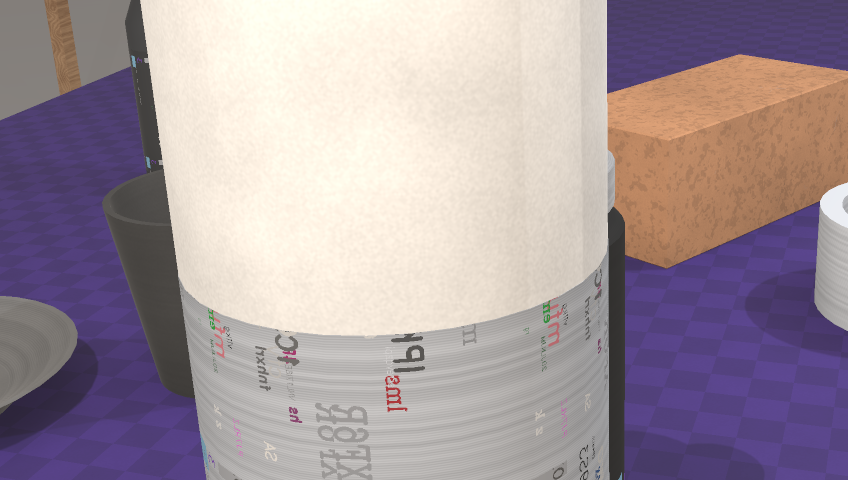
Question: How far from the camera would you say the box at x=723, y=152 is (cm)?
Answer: Approx. 63.7 centimetres

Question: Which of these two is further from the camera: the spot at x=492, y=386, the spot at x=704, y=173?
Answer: The spot at x=704, y=173

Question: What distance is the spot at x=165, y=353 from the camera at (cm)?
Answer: Approx. 52.2 centimetres

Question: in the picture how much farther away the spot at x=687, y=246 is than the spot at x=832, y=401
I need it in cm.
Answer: Approx. 14.3 centimetres

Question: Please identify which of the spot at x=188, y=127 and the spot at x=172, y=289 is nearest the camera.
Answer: The spot at x=188, y=127

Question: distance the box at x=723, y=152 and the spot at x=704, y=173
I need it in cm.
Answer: Approx. 1.7 centimetres

